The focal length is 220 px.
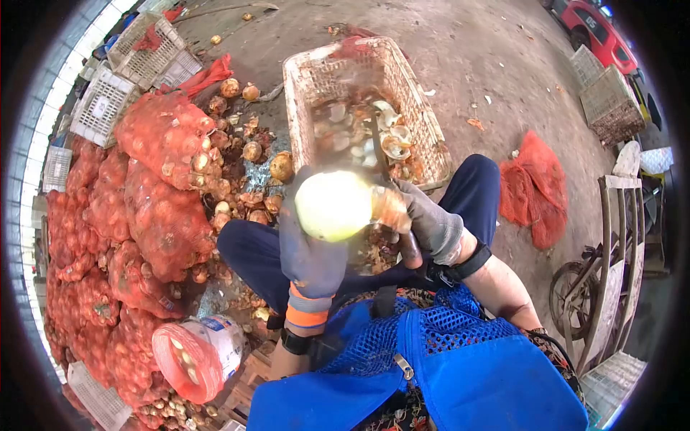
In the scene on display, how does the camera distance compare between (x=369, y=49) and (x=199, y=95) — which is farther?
(x=199, y=95)

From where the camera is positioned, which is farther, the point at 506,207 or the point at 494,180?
the point at 506,207

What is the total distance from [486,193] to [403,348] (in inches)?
12.48

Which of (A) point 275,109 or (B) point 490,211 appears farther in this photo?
(A) point 275,109

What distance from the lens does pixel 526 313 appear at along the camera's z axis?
210 mm

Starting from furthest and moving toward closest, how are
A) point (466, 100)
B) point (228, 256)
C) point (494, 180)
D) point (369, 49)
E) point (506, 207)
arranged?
point (466, 100)
point (506, 207)
point (369, 49)
point (228, 256)
point (494, 180)

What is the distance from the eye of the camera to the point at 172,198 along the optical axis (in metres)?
0.628

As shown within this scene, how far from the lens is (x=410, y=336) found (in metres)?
0.190

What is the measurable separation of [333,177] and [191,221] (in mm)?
683

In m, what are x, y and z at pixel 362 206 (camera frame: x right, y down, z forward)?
(0.021, -0.014, 0.223)

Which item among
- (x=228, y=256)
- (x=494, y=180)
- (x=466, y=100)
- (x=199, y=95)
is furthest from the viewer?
(x=199, y=95)

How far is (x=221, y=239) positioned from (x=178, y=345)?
54.2cm

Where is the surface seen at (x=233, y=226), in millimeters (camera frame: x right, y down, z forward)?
(-213, 12, 398)

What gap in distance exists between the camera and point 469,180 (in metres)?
0.362

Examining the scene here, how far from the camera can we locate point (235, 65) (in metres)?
0.873

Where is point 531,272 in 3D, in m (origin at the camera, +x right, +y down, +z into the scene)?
(0.744, 0.205, 0.606)

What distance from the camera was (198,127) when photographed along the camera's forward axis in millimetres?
662

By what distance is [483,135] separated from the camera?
69.3 cm

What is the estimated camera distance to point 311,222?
0.217m

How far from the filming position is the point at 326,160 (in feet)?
2.267

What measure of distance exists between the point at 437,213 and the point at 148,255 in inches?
35.81

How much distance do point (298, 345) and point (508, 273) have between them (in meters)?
0.317

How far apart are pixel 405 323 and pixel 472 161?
0.330 meters
